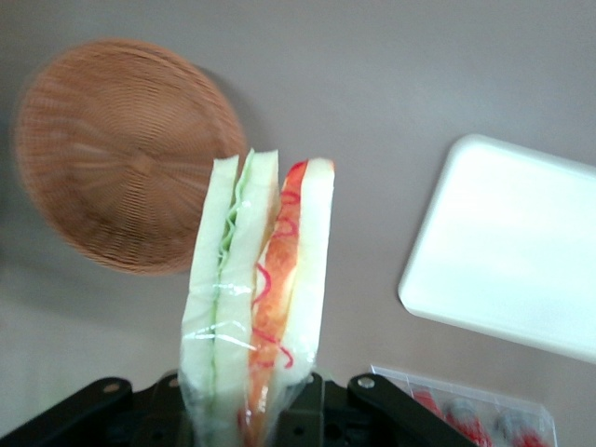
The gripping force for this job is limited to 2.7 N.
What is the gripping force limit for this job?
The gripping force limit is 2.7 N.
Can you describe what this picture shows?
A black gripper is at a wrapped sandwich above a grey surface, with a round woven basket, a white tray and a clear container of red items around it.
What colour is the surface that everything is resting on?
The surface is grey.
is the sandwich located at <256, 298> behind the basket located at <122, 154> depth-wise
nope
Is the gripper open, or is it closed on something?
The gripper looks closed on the wrapped sandwich.
